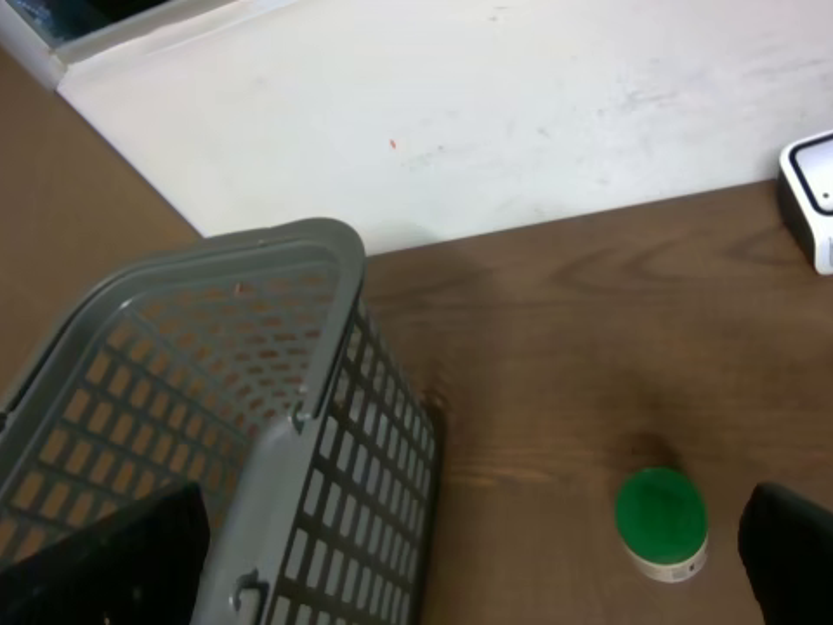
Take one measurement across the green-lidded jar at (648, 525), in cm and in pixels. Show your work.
Real size ≈ 6.4 cm
Edge pixels: (616, 525), (707, 525)
Size in pixels = 707 - 616 = 91 px
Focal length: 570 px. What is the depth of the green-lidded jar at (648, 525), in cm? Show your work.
Depth = focal length * real size / size in pixels = 570 * 6.4 / 91 = 40.1 cm
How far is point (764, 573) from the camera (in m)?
0.09
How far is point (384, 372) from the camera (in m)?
0.45
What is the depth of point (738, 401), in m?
0.52
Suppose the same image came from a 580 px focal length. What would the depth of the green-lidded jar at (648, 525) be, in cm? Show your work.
Depth = focal length * real size / size in pixels = 580 * 6.4 / 91 = 40.8 cm
